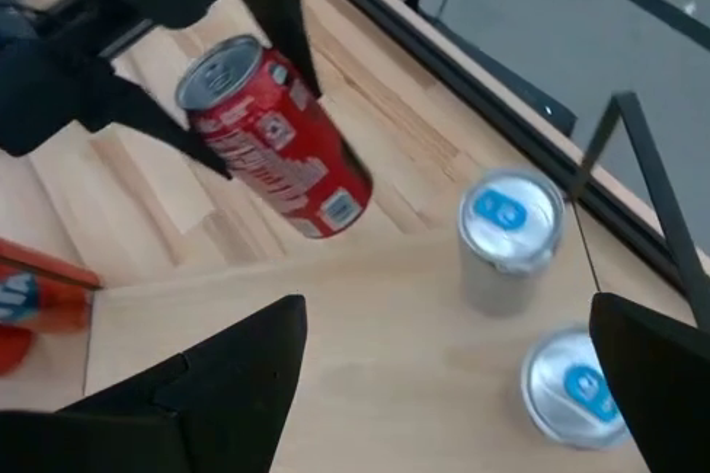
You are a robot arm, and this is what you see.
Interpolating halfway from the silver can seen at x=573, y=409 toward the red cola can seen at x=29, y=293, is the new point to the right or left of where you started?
left
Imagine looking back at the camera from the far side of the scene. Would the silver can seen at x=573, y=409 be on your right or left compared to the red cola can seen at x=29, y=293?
left
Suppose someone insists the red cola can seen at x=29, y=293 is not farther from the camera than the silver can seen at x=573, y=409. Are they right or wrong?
wrong
